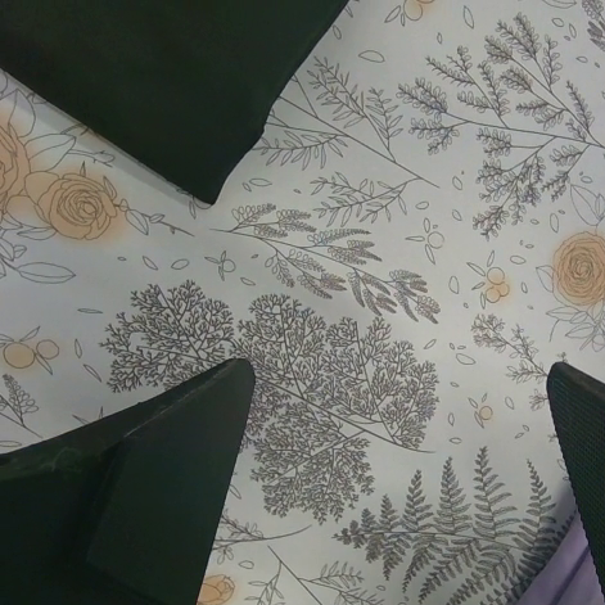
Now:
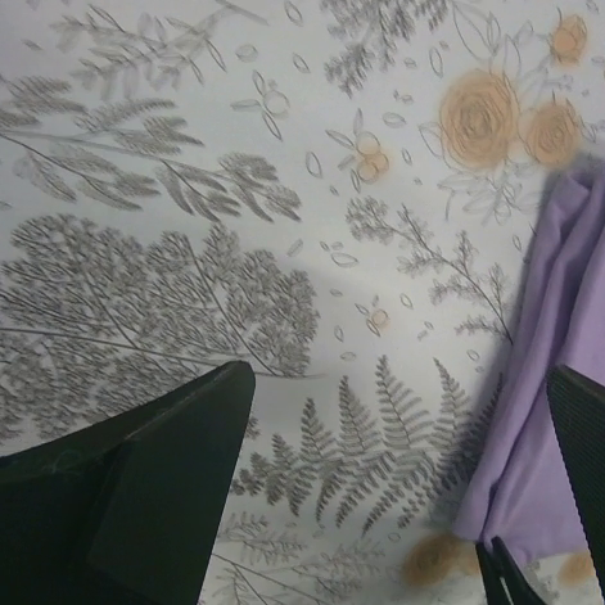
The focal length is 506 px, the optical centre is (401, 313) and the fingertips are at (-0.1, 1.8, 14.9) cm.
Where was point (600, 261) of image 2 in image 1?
out of view
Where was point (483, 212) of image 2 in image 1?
[582, 340]
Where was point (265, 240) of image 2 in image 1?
[409, 334]
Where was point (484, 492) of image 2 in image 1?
[546, 599]
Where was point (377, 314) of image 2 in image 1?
[484, 409]
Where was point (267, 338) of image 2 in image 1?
[396, 411]
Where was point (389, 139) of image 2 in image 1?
[513, 273]
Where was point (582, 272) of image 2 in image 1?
out of view
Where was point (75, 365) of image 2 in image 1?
[260, 402]
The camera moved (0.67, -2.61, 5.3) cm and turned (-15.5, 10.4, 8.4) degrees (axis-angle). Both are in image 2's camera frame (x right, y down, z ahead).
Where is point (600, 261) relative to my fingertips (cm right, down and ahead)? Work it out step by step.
In image 1: out of view, so can't triangulate
Depth by eye ~ 22.6 cm
Right of the camera = (x - centre x) * depth / focal length = (600 - 401) * 22.6 / 506 = 8.9 cm
Down from the camera = (y - centre y) * depth / focal length = (261 - 313) * 22.6 / 506 = -2.3 cm
From the fingertips = (right, down, depth) - fingertips = (8.9, -2.3, 22.6) - (-0.1, 1.8, 14.9) = (9.0, -4.1, 7.7) cm
Between the fingers? no
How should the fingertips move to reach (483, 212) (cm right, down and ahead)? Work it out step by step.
In image 1: (582, 340)
Lens distortion: small
Without the rotation = (582, 340) rotated by (15.5, -10.4, -8.4) degrees = (479, 183)
Parallax in y = 183 - 212 = -29 px
Pixels from centre = 183 - 313 = -130 px
Depth = (focal length * move down - pixels from centre * move ahead) / parallax = (506 * (-2.61) - (-130) * 5.3) / (-29) = (-1320.66 - (-689)) / (-29) = -631.66 / (-29) = 21.8 cm
Right of the camera = (x - centre x) * depth / focal length = (483 - 401) * 21.8 / 506 = 3.5 cm
Down from the camera = (y - centre y) * depth / focal length = (212 - 313) * 21.8 / 506 = -4.4 cm
From the fingertips = (right, down, depth) - fingertips = (3.5, -4.4, 21.8) - (-0.1, 1.8, 14.9) = (3.6, -6.2, 6.9) cm
Between the fingers? no
